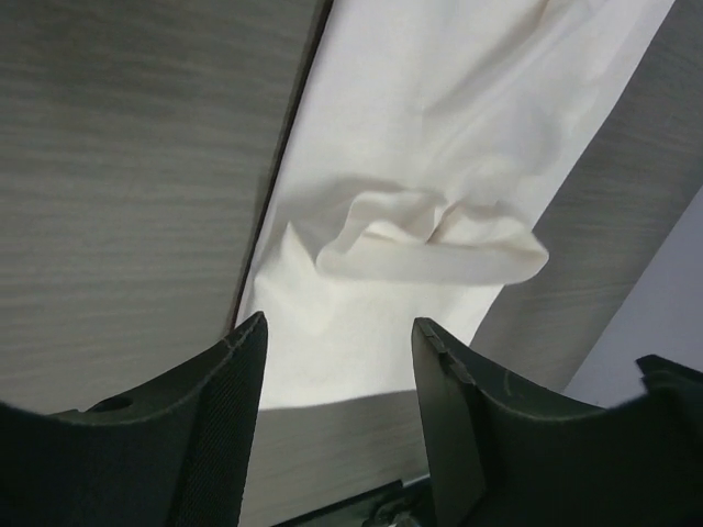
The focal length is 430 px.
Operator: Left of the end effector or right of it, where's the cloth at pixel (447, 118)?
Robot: right
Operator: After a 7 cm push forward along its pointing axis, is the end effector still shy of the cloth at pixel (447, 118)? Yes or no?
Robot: Yes
